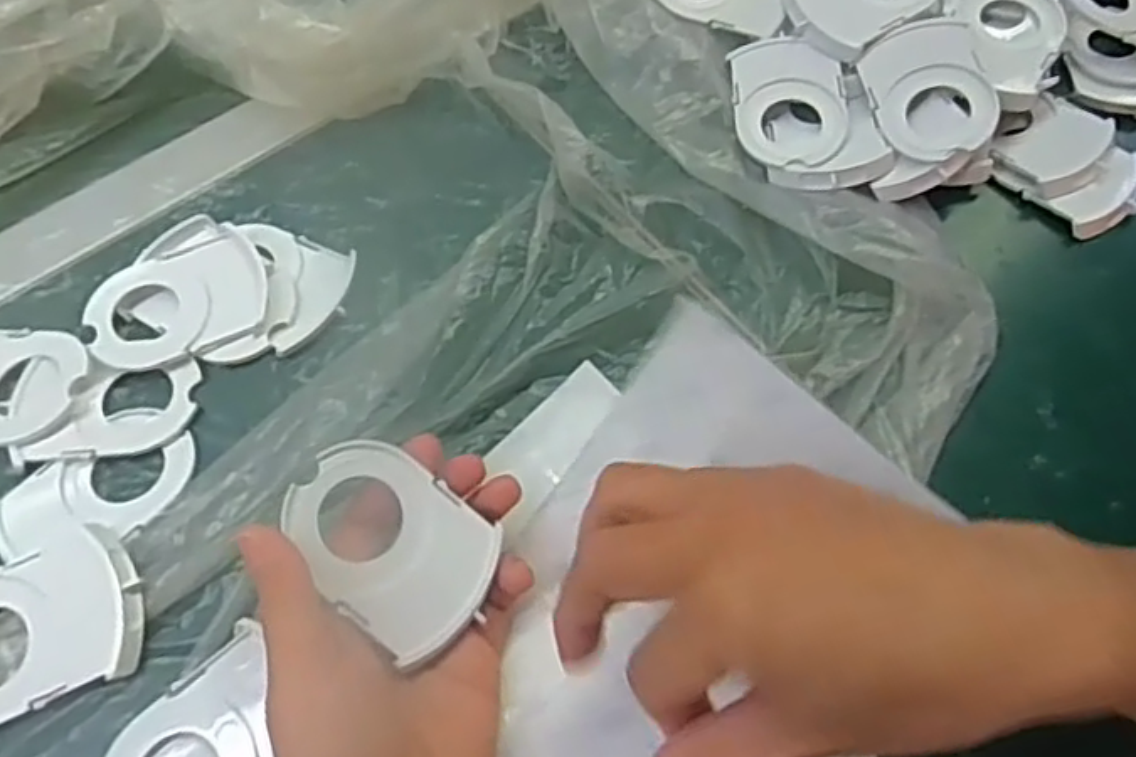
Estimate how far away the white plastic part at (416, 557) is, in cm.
34.0
